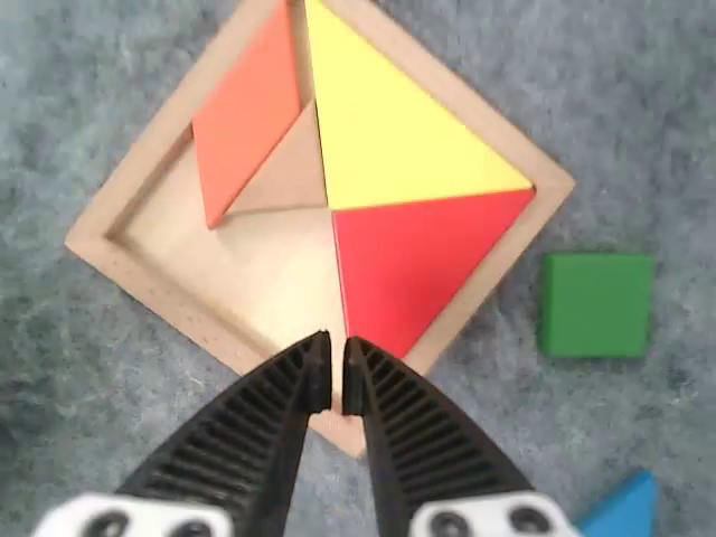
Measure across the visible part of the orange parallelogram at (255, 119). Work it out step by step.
True size ≈ 2.6 cm
Opposite edges: (215, 89), (281, 139)
Size in the image = √((281 - 215)² + (139 - 89)²) = 83 px
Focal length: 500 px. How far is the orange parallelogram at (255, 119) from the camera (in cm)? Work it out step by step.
Distance from the camera = focal length · true size / size in the image = 500 · 2.6 / 83 = 15.7 cm
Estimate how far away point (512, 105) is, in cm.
17.4
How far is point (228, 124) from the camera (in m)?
0.16
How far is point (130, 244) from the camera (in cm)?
17.0
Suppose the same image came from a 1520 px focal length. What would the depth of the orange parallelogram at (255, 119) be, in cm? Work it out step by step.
Distance from the camera = focal length · true size / size in the image = 1520 · 2.6 / 83 = 47.6 cm
